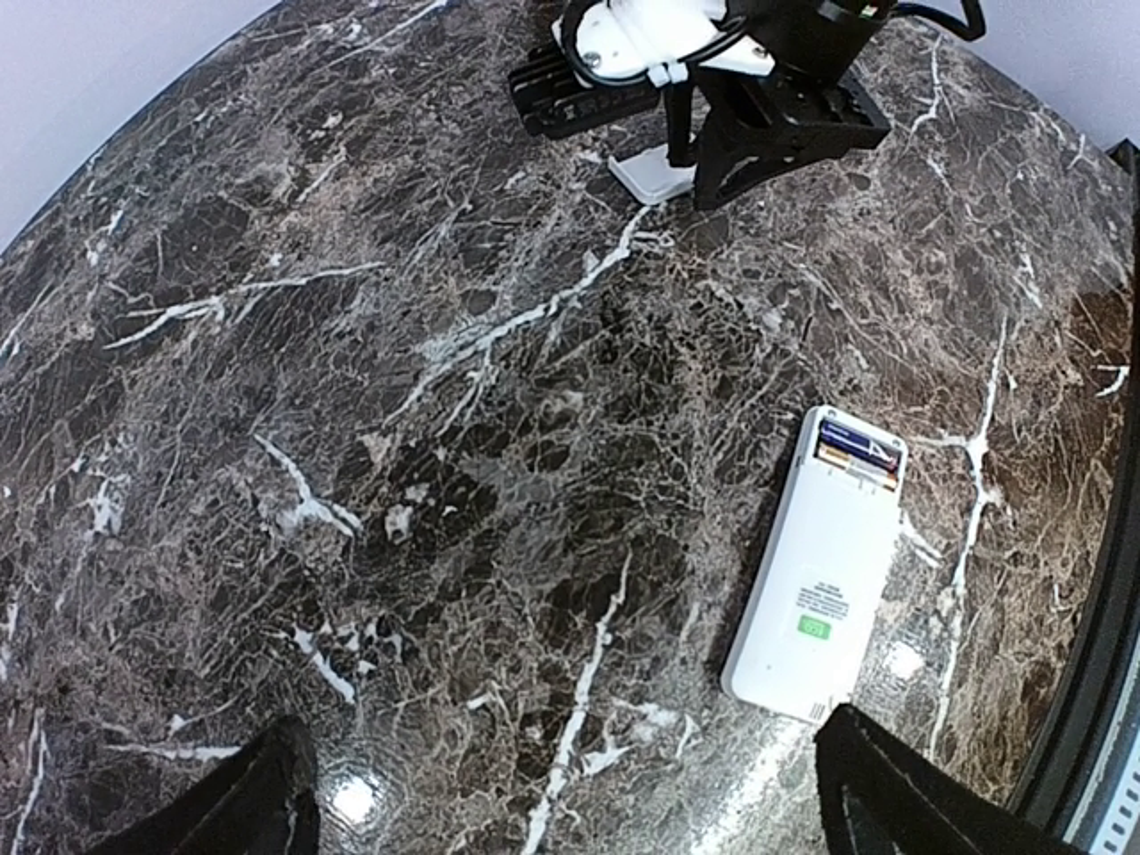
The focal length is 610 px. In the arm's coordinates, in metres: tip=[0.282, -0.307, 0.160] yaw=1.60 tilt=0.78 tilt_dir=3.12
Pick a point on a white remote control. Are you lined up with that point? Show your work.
White remote control: pixel (802, 642)
Where the gripper would land if lowered vertically: (549, 695)
Error right in the picture ≈ 0.101 m
Error up in the picture ≈ 0.016 m
Picture right, in the arm's axes = (cos(yaw), sin(yaw)) = (cos(1.60), sin(1.60)) = (-0.029, 1.000)
Picture up, in the arm's axes = (-sin(yaw), cos(yaw)) = (-1.000, -0.029)
Move = error right * picture right + error up * picture up = 0.101 * (-0.029, 1.000) + 0.016 * (-1.000, -0.029) = (-0.019, 0.101) m
New position = tip + move = (0.282, -0.307) + (-0.019, 0.101) = (0.263, -0.206) m
Distance to move = sqrt((-0.019)^2 + 0.101^2) = 0.103 m
Lined up (within 0.02 m)? 0.103 >= 0.02, so no
